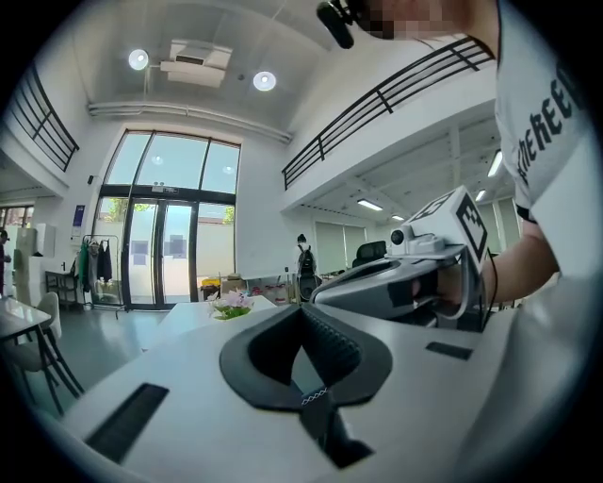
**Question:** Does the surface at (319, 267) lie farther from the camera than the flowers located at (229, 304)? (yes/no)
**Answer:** yes

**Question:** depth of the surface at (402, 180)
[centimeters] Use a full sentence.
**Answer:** The camera sees the surface at (402, 180) at a depth of 277.9 cm.

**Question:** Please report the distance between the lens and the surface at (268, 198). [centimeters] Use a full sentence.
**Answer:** Along the camera's viewing axis, the surface at (268, 198) is 367.4 cm out.

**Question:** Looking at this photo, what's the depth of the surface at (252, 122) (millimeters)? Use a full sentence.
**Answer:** The distance between the lens and the surface at (252, 122) is 3007 mm.

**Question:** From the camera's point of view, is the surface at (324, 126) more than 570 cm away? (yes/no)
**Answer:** no

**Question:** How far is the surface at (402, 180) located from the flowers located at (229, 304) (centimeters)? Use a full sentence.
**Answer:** In the real scene, the surface at (402, 180) and the flowers located at (229, 304) are separated by 390.2 cm, point to point.

